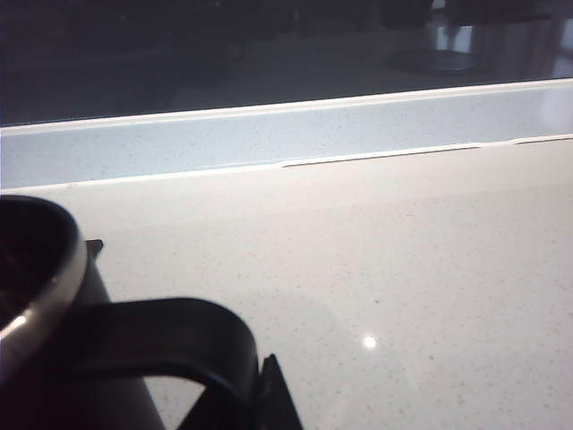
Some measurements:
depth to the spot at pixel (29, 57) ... 13.2 in.
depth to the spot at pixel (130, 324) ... 2.9 in.
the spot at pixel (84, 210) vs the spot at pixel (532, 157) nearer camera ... The spot at pixel (84, 210).
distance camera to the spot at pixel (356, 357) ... 7.6 in.
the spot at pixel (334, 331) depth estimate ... 8.2 in.
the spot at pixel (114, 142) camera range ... 14.2 in.
